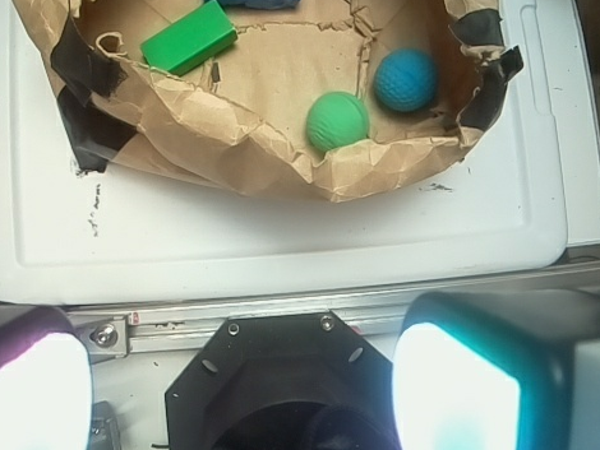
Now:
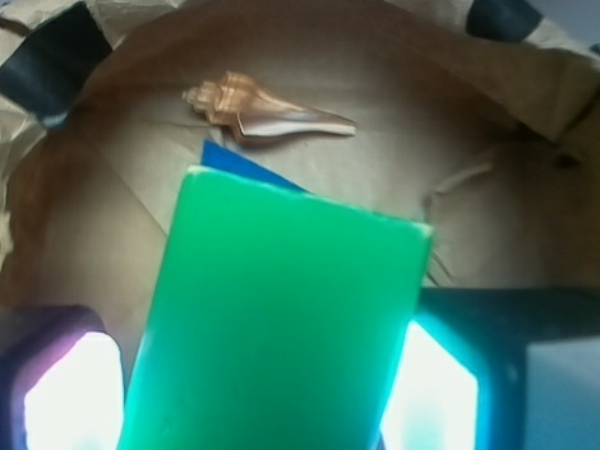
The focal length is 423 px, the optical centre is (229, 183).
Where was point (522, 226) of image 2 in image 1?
out of view
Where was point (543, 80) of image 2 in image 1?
out of view
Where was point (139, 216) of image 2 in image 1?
[154, 18]
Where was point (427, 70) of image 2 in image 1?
out of view
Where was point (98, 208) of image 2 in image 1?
[123, 18]
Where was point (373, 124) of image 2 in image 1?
out of view
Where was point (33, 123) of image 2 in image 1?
out of view
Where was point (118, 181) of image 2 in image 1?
out of view
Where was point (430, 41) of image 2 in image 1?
out of view
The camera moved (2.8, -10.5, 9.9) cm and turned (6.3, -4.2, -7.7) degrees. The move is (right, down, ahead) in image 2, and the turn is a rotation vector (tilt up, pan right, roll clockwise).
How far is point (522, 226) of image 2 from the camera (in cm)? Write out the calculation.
In image 1: out of view, so can't triangulate
Estimated depth ≈ 19.3 cm
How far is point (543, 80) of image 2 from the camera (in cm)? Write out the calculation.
In image 1: out of view, so can't triangulate
Estimated depth ≈ 13.1 cm
